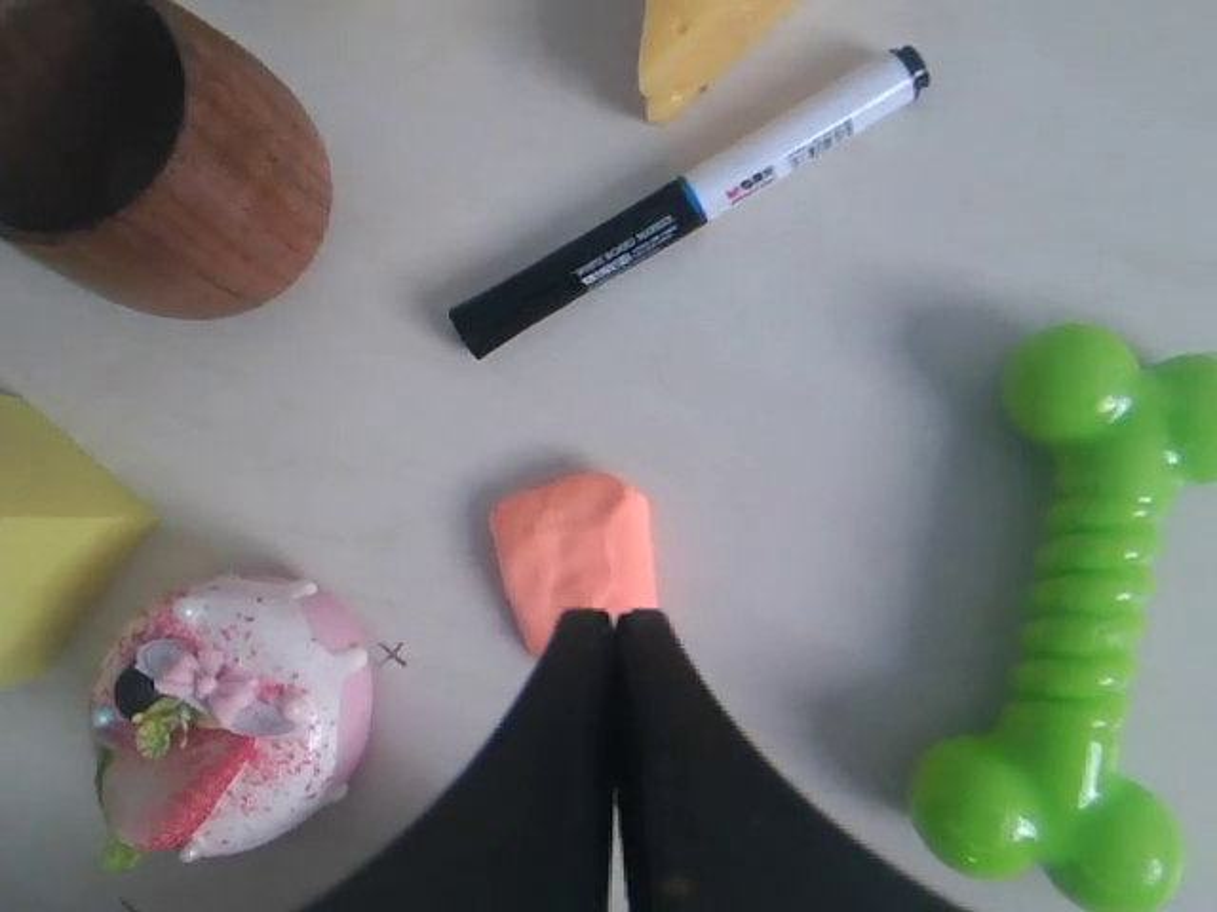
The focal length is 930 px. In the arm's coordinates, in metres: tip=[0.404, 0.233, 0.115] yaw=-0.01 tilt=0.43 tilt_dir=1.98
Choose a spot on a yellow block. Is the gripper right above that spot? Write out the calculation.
Yellow block: pixel (73, 523)
Spot straight below the gripper: (694, 558)
Gap right in the image: about -0.161 m
Gap up in the image: about 0.008 m
Image right, in the arm's axes = (cos(yaw), sin(yaw)) = (cos(-0.01), sin(-0.01)) = (1.000, -0.010)
Image up, in the arm's axes = (-sin(yaw), cos(yaw)) = (0.010, 1.000)
Move = gap right * image right + gap up * image up = -0.161 * (1.000, -0.010) + 0.008 * (0.010, 1.000) = (-0.161, 0.010) m
New position = tip + move = (0.404, 0.233) + (-0.161, 0.010) = (0.243, 0.243) m
Distance to move = sqrt((-0.161)^2 + 0.010^2) = 0.161 m
Lined up (within 0.02 m)? 0.161 >= 0.02, so no
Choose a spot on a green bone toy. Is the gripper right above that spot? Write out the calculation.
Green bone toy: pixel (1029, 793)
Spot straight below the gripper: (694, 558)
Gap right in the image: about 0.078 m
Gap up in the image: about -0.046 m
Image right, in the arm's axes = (cos(yaw), sin(yaw)) = (cos(-0.01), sin(-0.01)) = (1.000, -0.010)
Image up, in the arm's axes = (-sin(yaw), cos(yaw)) = (0.010, 1.000)
Move = gap right * image right + gap up * image up = 0.078 * (1.000, -0.010) + (-0.046) * (0.010, 1.000) = (0.078, -0.047) m
New position = tip + move = (0.404, 0.233) + (0.078, -0.047) = (0.482, 0.186) m
Distance to move = sqrt(0.078^2 + (-0.047)^2) = 0.091 m
Lined up (within 0.02 m)? 0.091 >= 0.02, so no
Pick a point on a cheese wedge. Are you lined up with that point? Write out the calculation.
Cheese wedge: pixel (695, 38)
Spot straight below the gripper: (694, 558)
Gap right in the image: about -0.001 m
Gap up in the image: about 0.138 m
Image right, in the arm's axes = (cos(yaw), sin(yaw)) = (cos(-0.01), sin(-0.01)) = (1.000, -0.010)
Image up, in the arm's axes = (-sin(yaw), cos(yaw)) = (0.010, 1.000)
Move = gap right * image right + gap up * image up = -0.001 * (1.000, -0.010) + 0.138 * (0.010, 1.000) = (0.000, 0.138) m
New position = tip + move = (0.404, 0.233) + (0.000, 0.138) = (0.404, 0.371) m
Distance to move = sqrt(0.000^2 + 0.138^2) = 0.138 m
Lined up (within 0.02 m)? 0.138 >= 0.02, so no
